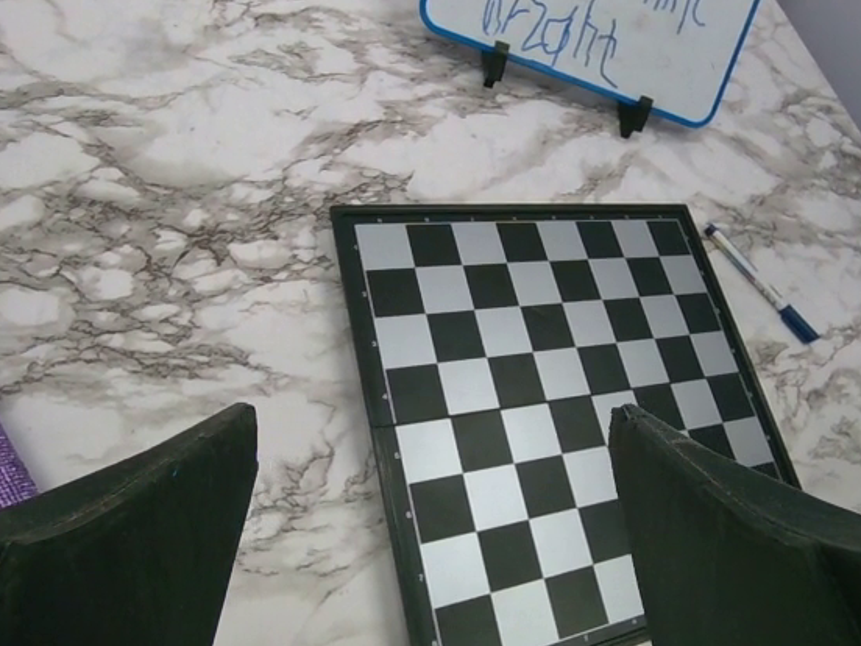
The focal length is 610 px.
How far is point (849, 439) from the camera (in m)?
0.525
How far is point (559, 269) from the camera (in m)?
0.464
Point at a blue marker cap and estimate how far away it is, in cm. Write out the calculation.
Location: (788, 314)
Edges: (783, 308), (812, 341)
Size in the image = sqrt((812 - 783)^2 + (341 - 308)^2) = 44 px
True size: about 3.9 cm
Distance = focal length * true size / size in the image = 610 * 3.9 / 44 = 54.1 cm
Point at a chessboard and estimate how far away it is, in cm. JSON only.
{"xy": [507, 325], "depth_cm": 42.8}
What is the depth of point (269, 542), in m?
0.345
